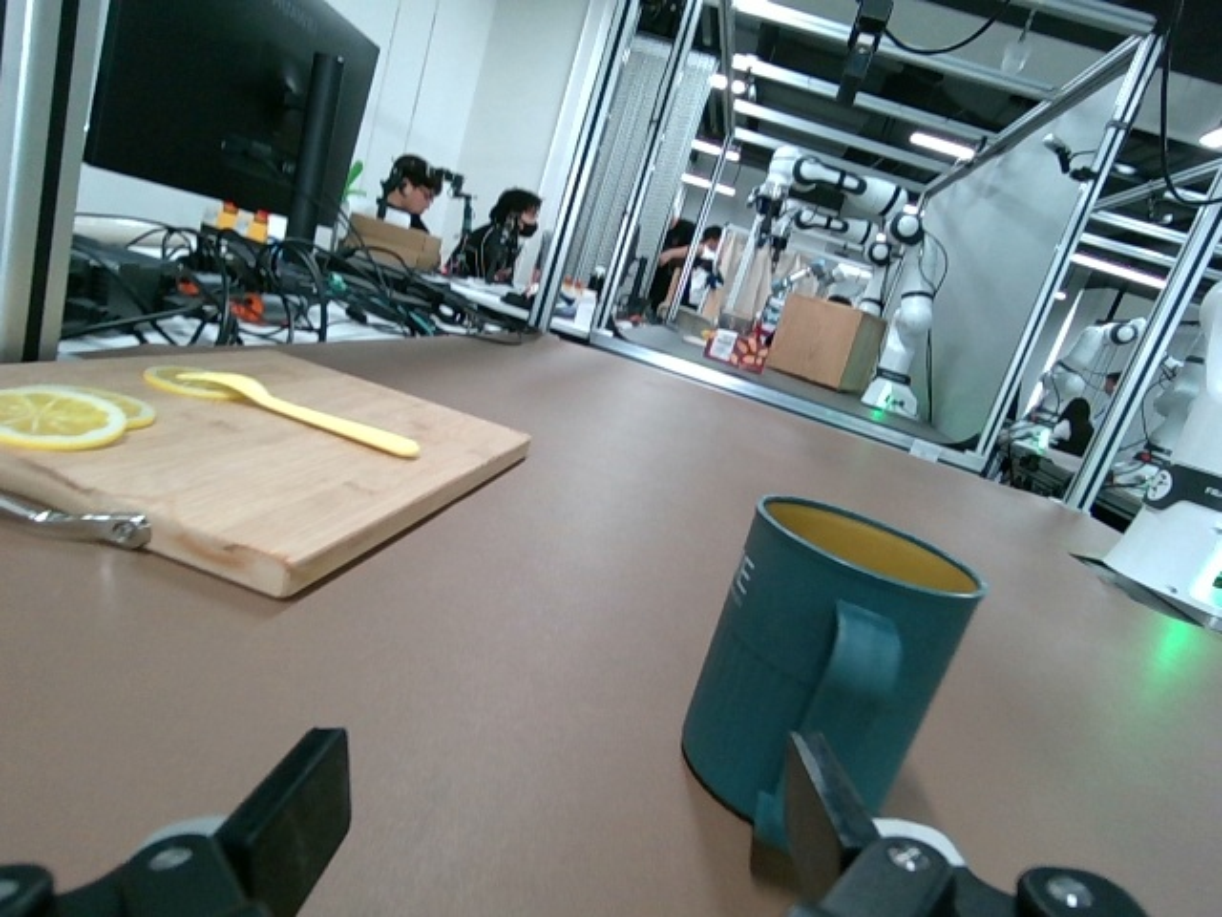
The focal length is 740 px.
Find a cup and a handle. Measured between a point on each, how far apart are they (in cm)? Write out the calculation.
Cup: at (846, 612), depth ≈ 21.6 cm
Handle: at (860, 679), depth ≈ 20.3 cm
Difference across the image ≈ 1.6 cm
Depth difference = 21.6 - 20.3 = 1.3 cm
Straight-line distance = sqrt(difference across the image^2 + depth difference^2) = sqrt(1.6^2 + 1.3^2) = 2.1 cm
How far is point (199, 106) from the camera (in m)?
0.887
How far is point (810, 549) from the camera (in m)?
0.226
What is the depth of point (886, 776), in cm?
23.6
